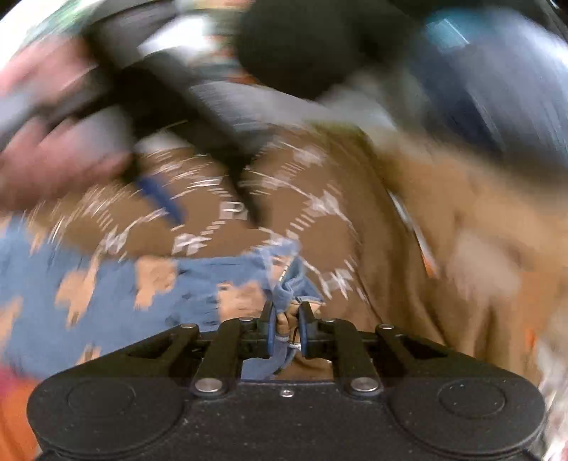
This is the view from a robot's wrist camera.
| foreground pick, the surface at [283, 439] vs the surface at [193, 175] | surface at [283, 439] |
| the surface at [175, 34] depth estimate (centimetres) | 44 |
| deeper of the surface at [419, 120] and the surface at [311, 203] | surface at [419, 120] |
